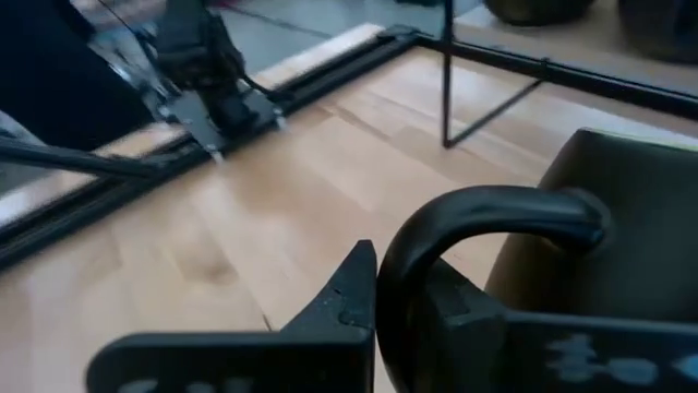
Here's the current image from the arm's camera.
[request] Is the surface at <212, 340> more remote from the camera than the surface at <267, 50>?
[reply] no
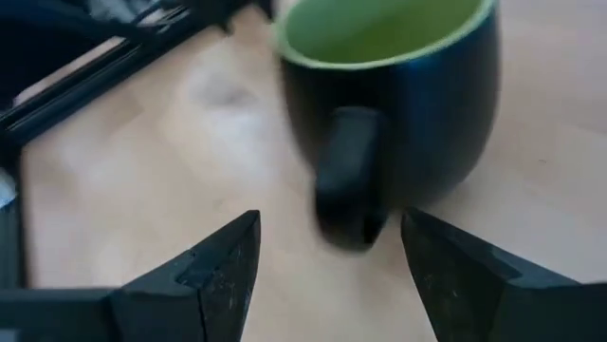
[request] Is the surface at <154, 144> more remote from the camera than the surface at <475, 97>?
[reply] yes
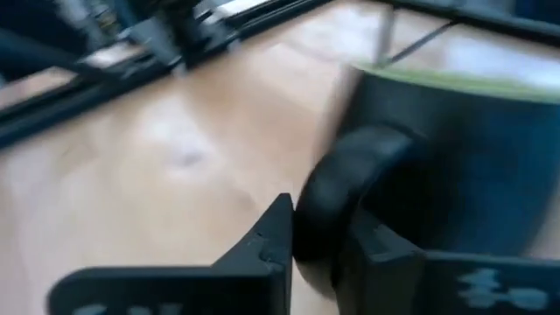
[request] Is the surface at <65, 155> more remote from the camera than the surface at <175, 17>?
[reply] no
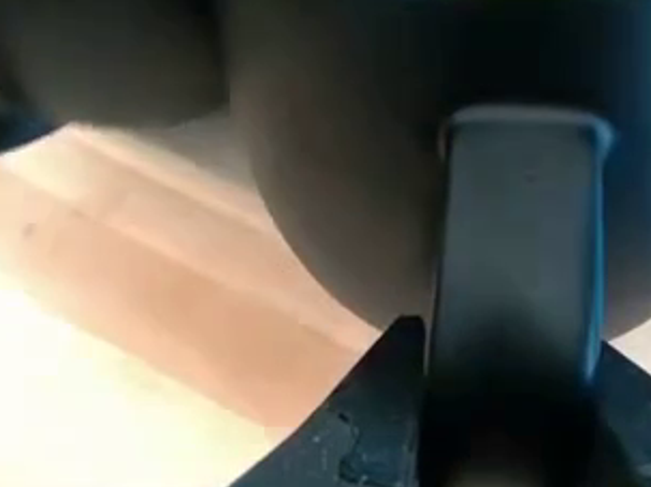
[request] Is the surface at <381, 187> more remote from the camera than the surface at <484, 258>?
[reply] yes
